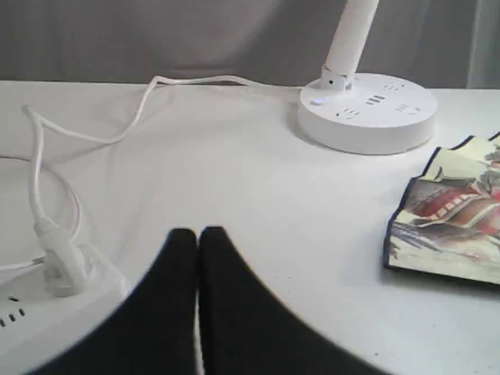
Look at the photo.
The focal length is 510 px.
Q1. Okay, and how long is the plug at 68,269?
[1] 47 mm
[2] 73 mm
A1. 1

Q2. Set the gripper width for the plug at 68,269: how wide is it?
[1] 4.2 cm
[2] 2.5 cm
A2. 2

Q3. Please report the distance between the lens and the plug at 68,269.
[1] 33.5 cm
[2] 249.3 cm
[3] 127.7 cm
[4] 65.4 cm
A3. 1

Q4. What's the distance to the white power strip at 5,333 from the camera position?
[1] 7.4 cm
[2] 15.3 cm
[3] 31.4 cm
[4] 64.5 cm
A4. 3

